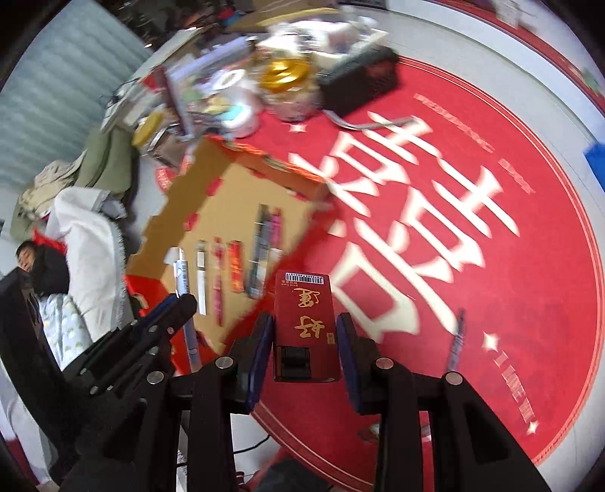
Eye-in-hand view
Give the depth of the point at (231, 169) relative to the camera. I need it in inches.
15.6 inches
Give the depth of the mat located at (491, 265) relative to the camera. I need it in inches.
9.0 inches
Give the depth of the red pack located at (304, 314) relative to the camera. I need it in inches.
4.5 inches
